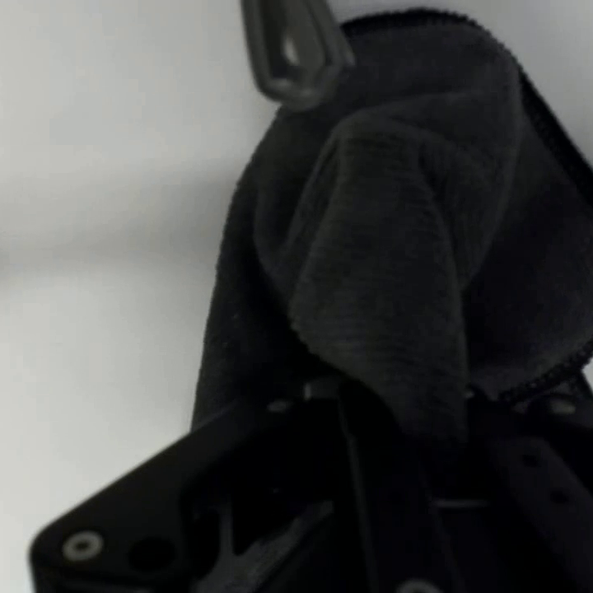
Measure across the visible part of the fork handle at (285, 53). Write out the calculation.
Real span ≈ 2.1 cm
Edge pixels: (249, 58), (348, 45)
Span in the image = √((348 - 249)² + (58 - 45)²) = 100 px
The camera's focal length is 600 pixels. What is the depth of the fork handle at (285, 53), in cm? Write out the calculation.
Distance from the camera = focal length · real span / span in the image = 600 · 2.1 / 100 = 12.6 cm
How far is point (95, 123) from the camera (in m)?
0.168
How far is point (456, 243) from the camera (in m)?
0.122
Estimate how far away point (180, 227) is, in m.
0.173
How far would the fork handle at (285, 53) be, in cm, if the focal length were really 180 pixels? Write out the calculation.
Distance from the camera = focal length · real span / span in the image = 180 · 2.1 / 100 = 3.8 cm
